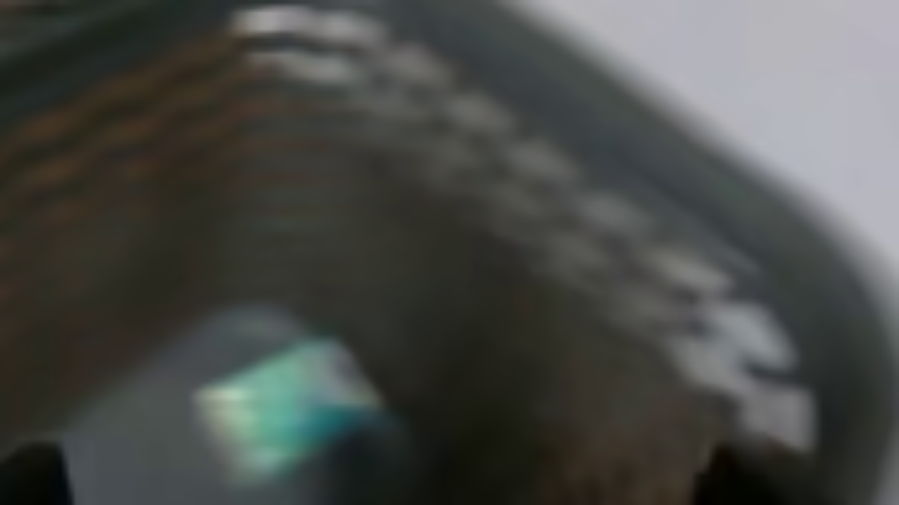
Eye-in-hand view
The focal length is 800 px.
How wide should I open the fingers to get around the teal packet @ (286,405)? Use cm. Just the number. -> 6.2
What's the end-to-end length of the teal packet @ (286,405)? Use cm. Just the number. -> 9.3
